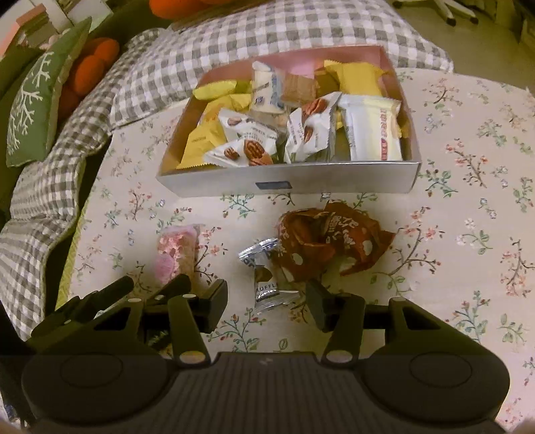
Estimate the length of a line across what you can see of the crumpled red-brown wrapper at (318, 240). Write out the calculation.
Real span ≈ 8.2 cm
Opposite edges: (279, 246), (389, 231)
Span in pixels = √((389 - 279)² + (246 - 231)²) = 111 px
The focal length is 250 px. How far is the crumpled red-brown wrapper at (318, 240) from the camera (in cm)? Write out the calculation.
Distance = focal length · real span / span in pixels = 250 · 8.2 / 111 = 18.5 cm
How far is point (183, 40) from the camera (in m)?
0.326
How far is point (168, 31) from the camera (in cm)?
40.4
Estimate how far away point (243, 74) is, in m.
0.296
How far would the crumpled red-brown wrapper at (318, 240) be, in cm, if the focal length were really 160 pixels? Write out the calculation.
Distance = focal length · real span / span in pixels = 160 · 8.2 / 111 = 11.8 cm
